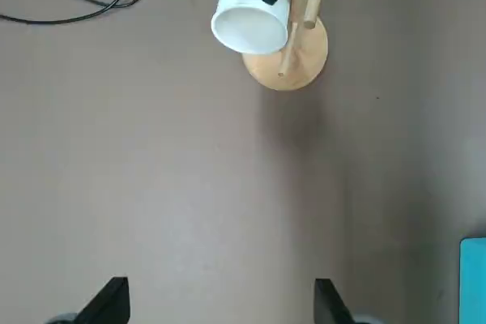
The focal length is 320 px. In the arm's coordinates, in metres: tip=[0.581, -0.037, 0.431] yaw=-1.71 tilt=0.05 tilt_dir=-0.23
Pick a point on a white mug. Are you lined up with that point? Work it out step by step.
White mug: pixel (252, 14)
Going straight down, the gripper lands at: (238, 189)
Error right in the image ≈ 0.020 m
Error up in the image ≈ 0.220 m
Image right, in the arm's axes = (cos(yaw), sin(yaw)) = (cos(-1.71), sin(-1.71)) = (-0.139, -0.990)
Image up, in the arm's axes = (-sin(yaw), cos(yaw)) = (0.990, -0.139)
Move = error right × image right + error up × image up = 0.020 × (-0.139, -0.990) + 0.220 × (0.990, -0.139) = (0.215, -0.050) m
Target = tip + move = (0.581, -0.037) + (0.215, -0.050) = (0.796, -0.087) m
Distance to move = √(0.215² + (-0.050)²) = 0.221 m
Lined up (within 0.02 m)? 0.221 ≥ 0.02, so no
